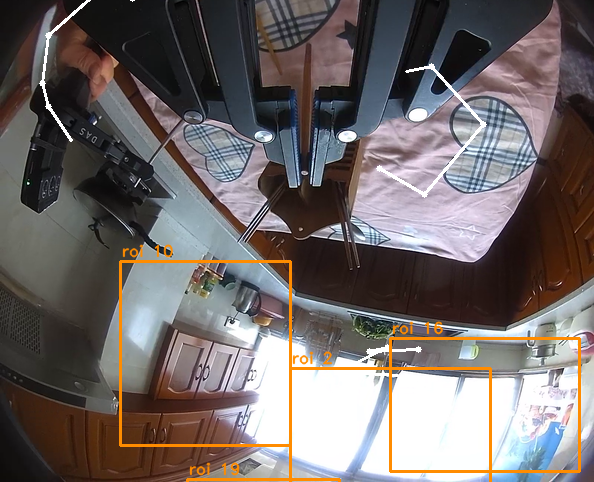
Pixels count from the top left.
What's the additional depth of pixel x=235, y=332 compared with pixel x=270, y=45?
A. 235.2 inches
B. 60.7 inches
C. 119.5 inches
B.
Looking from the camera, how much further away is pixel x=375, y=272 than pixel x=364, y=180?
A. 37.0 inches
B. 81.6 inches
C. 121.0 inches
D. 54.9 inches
A.
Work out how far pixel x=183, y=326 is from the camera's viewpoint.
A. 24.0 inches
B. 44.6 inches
B.
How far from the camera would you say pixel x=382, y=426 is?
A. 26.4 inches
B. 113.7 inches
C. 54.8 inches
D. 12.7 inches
C.
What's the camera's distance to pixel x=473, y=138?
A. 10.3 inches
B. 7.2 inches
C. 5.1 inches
A.
